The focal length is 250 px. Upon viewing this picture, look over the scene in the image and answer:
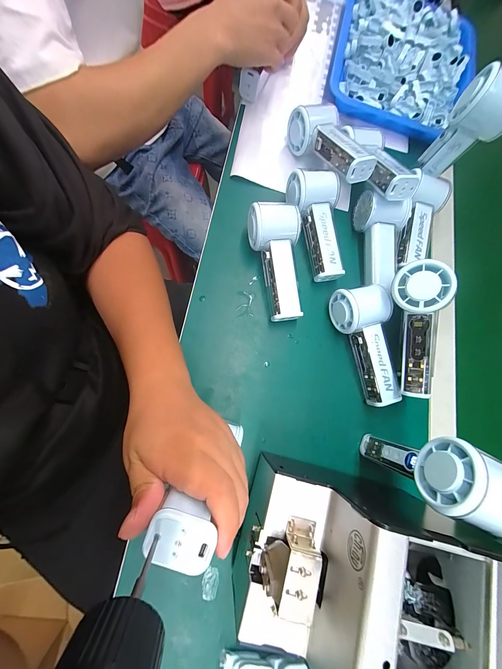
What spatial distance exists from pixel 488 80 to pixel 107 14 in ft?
1.830

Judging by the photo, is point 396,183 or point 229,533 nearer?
point 229,533

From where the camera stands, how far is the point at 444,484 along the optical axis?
0.187m

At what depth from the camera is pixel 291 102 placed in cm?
42.4

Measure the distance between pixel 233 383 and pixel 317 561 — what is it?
0.595 feet

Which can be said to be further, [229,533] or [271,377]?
[271,377]

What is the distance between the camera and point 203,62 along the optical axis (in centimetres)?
30.1

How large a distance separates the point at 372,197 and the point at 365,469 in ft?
1.172

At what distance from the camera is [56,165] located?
0.191 meters

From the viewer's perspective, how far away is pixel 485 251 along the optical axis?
0.692 m

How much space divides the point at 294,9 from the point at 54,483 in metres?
0.634

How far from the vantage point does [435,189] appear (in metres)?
0.362

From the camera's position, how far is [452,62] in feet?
1.487

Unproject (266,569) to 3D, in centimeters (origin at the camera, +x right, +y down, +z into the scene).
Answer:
(1.2, 19.3, 20.3)

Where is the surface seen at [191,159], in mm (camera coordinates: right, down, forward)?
(-157, -460, 649)

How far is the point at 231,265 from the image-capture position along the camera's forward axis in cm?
35.2

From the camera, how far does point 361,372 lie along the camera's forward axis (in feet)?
1.067

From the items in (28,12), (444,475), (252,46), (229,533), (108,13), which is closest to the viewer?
(229,533)

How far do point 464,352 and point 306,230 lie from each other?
35.87 inches

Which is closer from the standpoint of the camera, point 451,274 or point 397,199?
point 451,274

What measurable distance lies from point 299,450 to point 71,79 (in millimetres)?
469

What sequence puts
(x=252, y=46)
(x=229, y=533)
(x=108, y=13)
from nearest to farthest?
(x=229, y=533) < (x=252, y=46) < (x=108, y=13)

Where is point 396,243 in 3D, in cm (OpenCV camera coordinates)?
(21.5, -13.5, 36.5)
